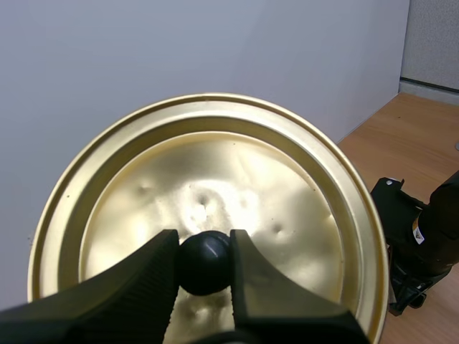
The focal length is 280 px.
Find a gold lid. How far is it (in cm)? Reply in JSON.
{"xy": [193, 164], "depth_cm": 15.3}
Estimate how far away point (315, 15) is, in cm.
44.4
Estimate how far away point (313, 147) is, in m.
0.14
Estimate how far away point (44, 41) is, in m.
0.26
